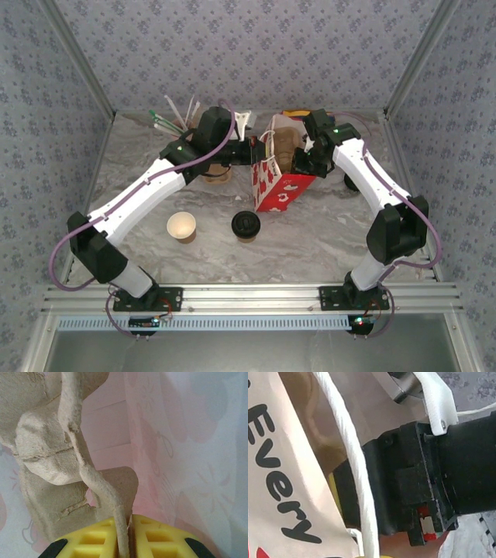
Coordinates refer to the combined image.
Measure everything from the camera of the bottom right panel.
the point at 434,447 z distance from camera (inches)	7.5
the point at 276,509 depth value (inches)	6.2
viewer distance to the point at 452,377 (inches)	26.6
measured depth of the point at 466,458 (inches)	7.3
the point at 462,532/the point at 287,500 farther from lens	point at 462,532
